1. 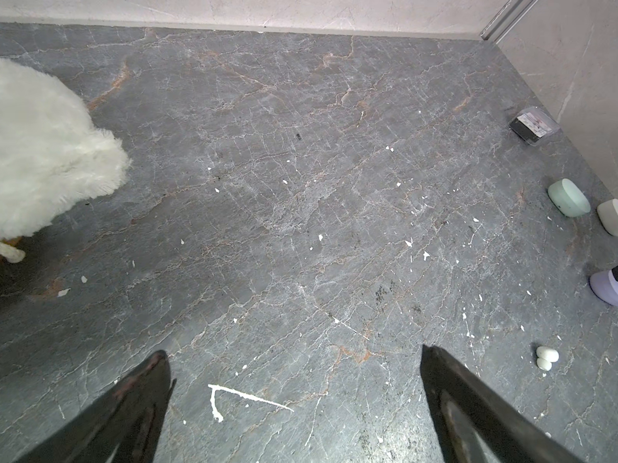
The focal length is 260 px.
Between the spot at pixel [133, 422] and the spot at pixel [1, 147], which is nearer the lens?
the spot at pixel [133, 422]
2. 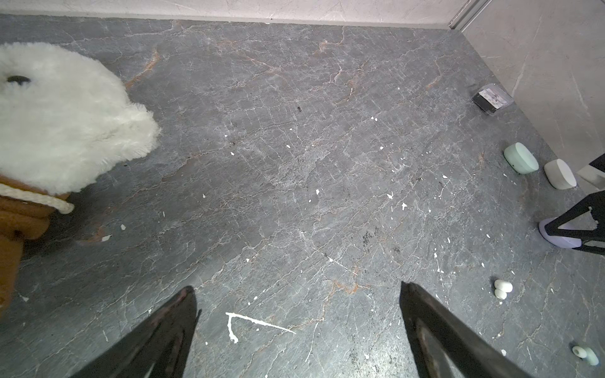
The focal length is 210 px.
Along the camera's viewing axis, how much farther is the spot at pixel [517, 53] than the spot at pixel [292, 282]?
approximately 33.4 cm
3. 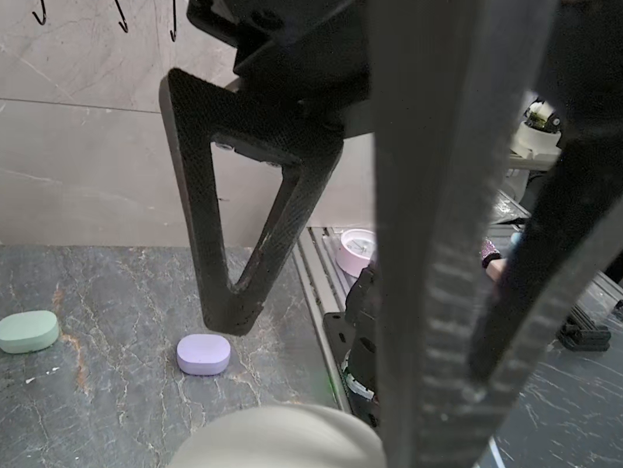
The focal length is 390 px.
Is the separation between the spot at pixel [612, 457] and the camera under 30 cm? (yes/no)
no
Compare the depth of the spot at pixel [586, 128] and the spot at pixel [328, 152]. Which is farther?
the spot at pixel [328, 152]
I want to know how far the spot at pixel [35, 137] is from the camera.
approximately 53.2 cm
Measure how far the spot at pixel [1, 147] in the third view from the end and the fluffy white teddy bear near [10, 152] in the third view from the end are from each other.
approximately 0.4 cm
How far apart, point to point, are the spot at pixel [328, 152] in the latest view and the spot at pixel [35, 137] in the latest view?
approximately 56.0 cm
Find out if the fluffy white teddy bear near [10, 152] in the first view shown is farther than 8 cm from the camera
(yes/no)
yes
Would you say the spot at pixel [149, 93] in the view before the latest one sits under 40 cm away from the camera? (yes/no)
yes
